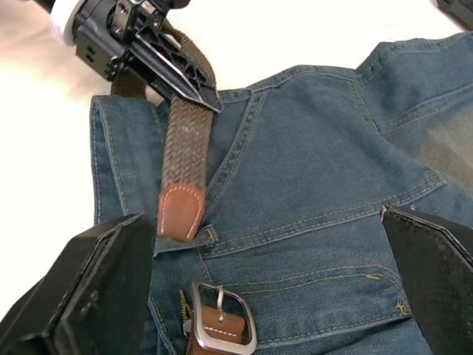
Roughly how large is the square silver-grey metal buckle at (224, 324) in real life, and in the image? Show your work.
Actual size ≈ 4.1 cm
Opposite edges: (223, 287), (226, 354)
Apparent size = √((226 − 223)² + (354 − 287)²) = 67 px
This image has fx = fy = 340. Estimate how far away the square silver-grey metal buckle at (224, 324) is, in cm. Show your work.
Distance = focal length × actual size ÷ apparent size = 340 × 4.1 ÷ 67 = 20.8 cm
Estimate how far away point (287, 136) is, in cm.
29.8
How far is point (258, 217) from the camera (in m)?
0.256
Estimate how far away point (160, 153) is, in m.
0.258
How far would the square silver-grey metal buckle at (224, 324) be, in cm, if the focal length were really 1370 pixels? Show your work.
Distance = focal length × actual size ÷ apparent size = 1370 × 4.1 ÷ 67 = 83.8 cm
